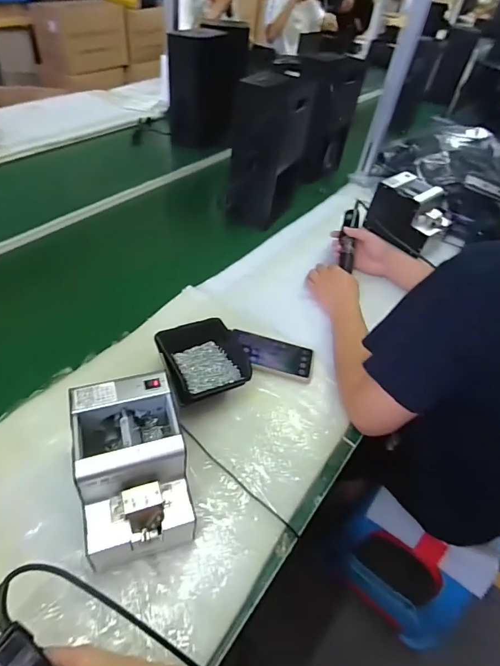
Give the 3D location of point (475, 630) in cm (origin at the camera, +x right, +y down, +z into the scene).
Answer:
(68.8, 90.2, 136.4)

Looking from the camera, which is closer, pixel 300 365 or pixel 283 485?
pixel 283 485

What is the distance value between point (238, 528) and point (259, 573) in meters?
0.057

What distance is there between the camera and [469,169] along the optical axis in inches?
51.50

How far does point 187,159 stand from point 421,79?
1.192 meters

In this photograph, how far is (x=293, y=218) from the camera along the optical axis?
1.143m

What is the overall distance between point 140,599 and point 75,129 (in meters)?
1.440

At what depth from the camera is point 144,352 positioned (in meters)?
0.729

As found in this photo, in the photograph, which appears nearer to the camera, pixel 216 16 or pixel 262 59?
pixel 216 16

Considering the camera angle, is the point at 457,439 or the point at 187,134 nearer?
the point at 457,439

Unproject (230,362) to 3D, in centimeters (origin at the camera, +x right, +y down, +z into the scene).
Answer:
(-3.5, 4.7, 69.1)

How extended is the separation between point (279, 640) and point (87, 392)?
105.4 centimetres

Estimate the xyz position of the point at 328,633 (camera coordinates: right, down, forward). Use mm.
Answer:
(212, 817, 1201)

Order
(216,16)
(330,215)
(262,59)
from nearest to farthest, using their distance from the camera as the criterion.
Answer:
(330,215), (216,16), (262,59)

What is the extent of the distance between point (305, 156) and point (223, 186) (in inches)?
11.53

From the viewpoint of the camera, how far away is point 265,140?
0.935 m

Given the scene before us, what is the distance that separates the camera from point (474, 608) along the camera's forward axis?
54.06 inches

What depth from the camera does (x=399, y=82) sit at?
1.166m

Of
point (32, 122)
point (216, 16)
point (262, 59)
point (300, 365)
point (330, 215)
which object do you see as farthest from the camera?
point (262, 59)

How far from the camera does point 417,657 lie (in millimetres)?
1159

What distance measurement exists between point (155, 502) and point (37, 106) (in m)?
1.467

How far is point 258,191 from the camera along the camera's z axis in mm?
1006

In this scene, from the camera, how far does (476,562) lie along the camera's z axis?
0.875m
